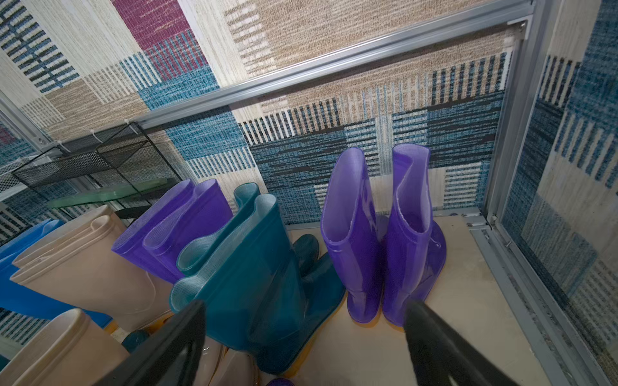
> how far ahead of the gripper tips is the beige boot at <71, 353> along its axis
72 millimeters.
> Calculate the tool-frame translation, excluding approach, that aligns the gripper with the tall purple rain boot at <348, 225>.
Right: 47 millimeters and down: 55 millimeters.
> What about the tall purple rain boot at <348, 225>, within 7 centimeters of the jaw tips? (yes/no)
No.
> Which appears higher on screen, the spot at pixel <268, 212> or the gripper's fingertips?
The spot at pixel <268, 212>.
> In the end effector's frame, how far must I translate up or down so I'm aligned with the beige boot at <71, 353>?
Down: 164 millimeters.
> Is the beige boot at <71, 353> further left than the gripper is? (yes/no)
Yes.
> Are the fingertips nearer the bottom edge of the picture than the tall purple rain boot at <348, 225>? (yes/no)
Yes.
